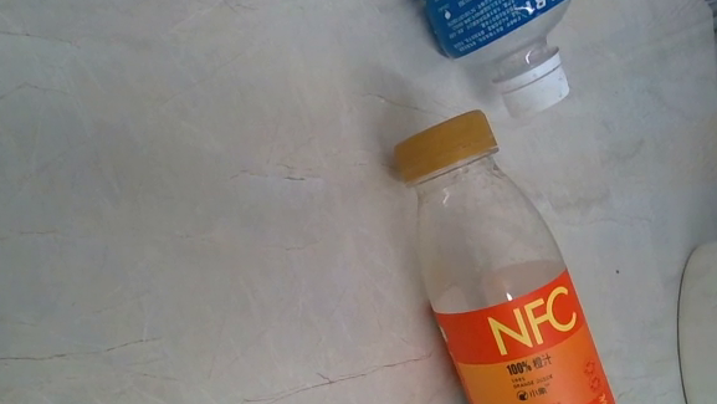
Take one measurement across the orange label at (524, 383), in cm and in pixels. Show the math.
Real size ≈ 5.4 cm
Edges: (471, 403), (597, 358)
Size in pixels = √((597 - 471)² + (403 - 358)²) = 134 px
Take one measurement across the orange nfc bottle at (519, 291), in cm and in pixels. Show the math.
Real size ≈ 5.5 cm
Edges: (438, 324), (567, 272)
Size in pixels = √((567 - 438)² + (324 - 272)²) = 139 px
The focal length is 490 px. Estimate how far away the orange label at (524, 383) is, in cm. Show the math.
Distance from the camera = focal length × real size / size in pixels = 490 × 5.4 / 134 = 19.7 cm
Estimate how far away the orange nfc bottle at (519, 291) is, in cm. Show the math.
Distance from the camera = focal length × real size / size in pixels = 490 × 5.5 / 139 = 19.4 cm
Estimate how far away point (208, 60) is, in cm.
16.9
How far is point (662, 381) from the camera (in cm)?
39.2
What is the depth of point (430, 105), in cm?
24.2
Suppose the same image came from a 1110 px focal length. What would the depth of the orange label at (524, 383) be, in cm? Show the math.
Distance from the camera = focal length × real size / size in pixels = 1110 × 5.4 / 134 = 44.7 cm
